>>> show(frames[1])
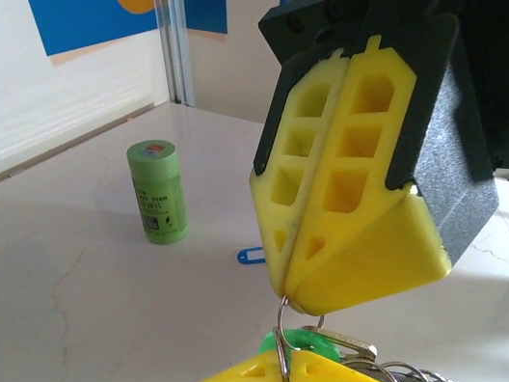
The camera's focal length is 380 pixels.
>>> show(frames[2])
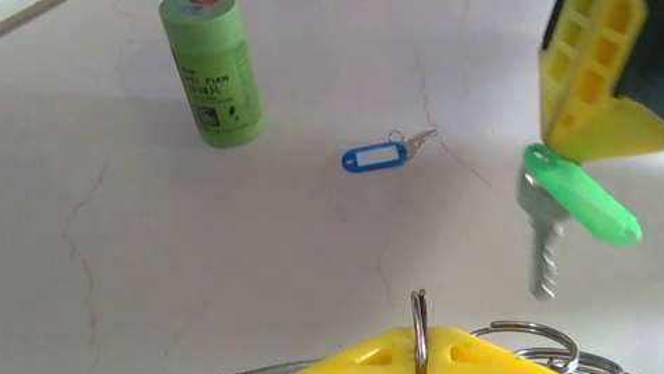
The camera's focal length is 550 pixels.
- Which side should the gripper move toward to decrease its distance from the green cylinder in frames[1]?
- Left.
